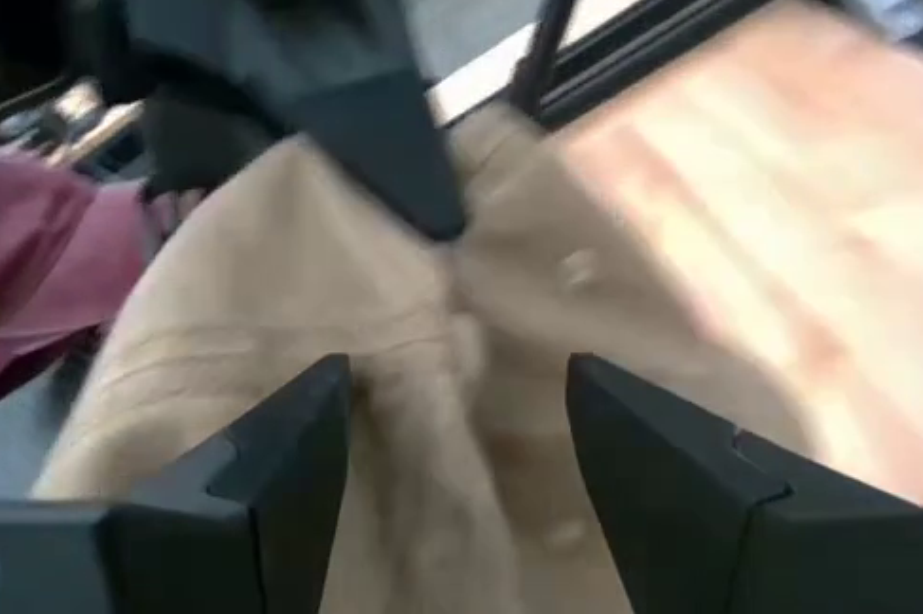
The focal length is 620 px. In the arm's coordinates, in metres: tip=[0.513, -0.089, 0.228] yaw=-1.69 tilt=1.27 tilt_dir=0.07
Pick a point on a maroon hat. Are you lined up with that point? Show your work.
Maroon hat: at (6, 243)
Going straight down, the gripper lands at: (465, 385)
Gap right in the picture: about -0.294 m
Gap up in the picture: about 0.229 m
Picture right, in the arm's axes = (cos(yaw), sin(yaw)) = (cos(-1.69), sin(-1.69)) = (-0.119, -0.993)
Picture up, in the arm's axes = (-sin(yaw), cos(yaw)) = (0.993, -0.119)
Move = gap right * picture right + gap up * picture up = -0.294 * (-0.119, -0.993) + 0.229 * (0.993, -0.119) = (0.262, 0.265) m
Target = tip + move = (0.513, -0.089) + (0.262, 0.265) = (0.775, 0.176) m
Distance to move = sqrt(0.262^2 + 0.265^2) = 0.373 m
Lined up (within 0.02 m)? 0.373 >= 0.02, so no
